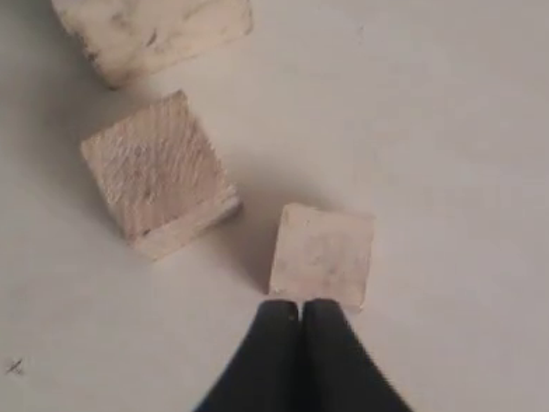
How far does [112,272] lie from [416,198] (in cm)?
14.9

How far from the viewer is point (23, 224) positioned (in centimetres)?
33.8

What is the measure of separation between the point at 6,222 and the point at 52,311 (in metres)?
0.049

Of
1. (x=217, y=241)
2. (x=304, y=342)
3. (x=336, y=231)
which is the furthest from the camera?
(x=217, y=241)

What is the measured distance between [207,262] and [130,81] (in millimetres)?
99

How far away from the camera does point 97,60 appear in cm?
31.5

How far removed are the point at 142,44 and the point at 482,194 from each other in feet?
0.575

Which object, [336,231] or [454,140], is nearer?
[336,231]

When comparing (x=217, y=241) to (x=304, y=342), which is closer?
(x=304, y=342)

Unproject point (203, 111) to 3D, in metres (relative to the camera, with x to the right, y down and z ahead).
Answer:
(-0.035, -0.047, 0.343)

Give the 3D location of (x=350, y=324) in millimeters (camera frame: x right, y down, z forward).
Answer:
(35, 55, 323)

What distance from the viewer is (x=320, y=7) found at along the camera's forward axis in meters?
0.349

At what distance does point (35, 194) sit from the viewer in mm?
340

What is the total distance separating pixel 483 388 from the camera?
1.032ft

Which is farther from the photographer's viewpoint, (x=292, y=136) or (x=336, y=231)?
(x=292, y=136)

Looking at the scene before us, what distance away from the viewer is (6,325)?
33.0 centimetres

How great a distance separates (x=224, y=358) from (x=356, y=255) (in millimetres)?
83

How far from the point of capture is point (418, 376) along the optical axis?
317 mm

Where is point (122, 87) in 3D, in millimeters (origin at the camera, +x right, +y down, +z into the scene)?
(-76, -60, 348)

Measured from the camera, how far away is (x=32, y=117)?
34.7 centimetres

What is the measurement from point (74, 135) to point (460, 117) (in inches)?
7.50

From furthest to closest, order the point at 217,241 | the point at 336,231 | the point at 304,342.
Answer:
the point at 217,241 → the point at 336,231 → the point at 304,342

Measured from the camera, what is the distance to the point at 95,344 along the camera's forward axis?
32.6 cm
